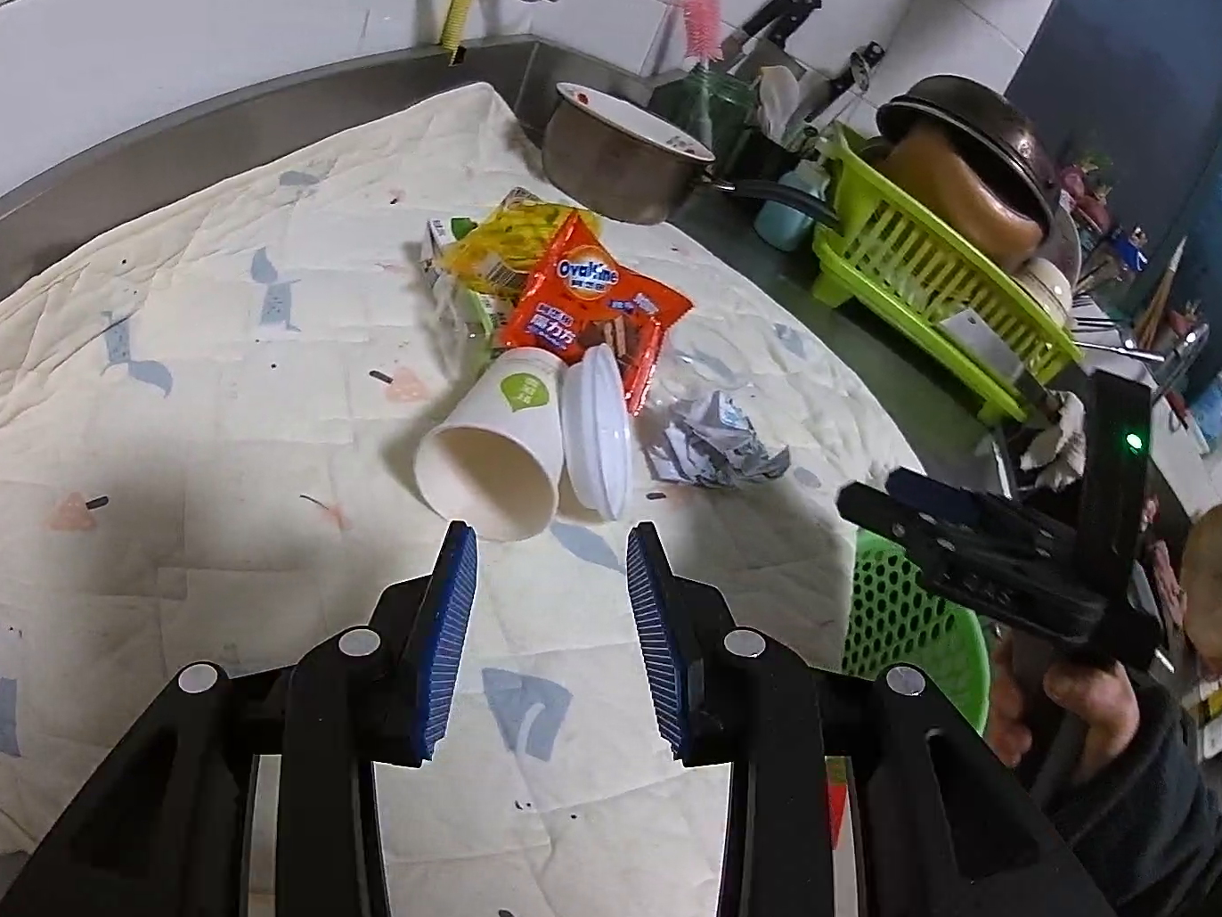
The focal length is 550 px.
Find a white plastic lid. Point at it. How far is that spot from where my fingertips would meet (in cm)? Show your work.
Where the fingertips would meet: at (550, 542), depth ≈ 13.1 cm
White plastic lid: at (593, 400), depth ≈ 27.5 cm
Forward = object depth − fingertip depth = 27.5 − 13.1 = 14.4 cm
Right of the fingertips ≈ 2.1 cm
Down from the fingertips ≈ -3.4 cm
Straight-line distance = √(forward² + right² + down²) = √(14.4² + 2.1² + (-3.4)²) = 14.9 cm
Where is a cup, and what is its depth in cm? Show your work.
Pixel: (490, 464)
Opposite edges: (488, 367), (488, 539)
Size in pixels = 539 − 367 = 172 px
Real size ≈ 8.7 cm
Distance from the camera = focal length × real size / size in pixels = 550 × 8.7 / 172 = 27.8 cm
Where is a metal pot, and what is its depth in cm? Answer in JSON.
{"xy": [608, 155], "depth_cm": 49.4}
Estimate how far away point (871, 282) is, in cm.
55.2
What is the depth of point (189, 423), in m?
0.251
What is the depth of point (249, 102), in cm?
29.0
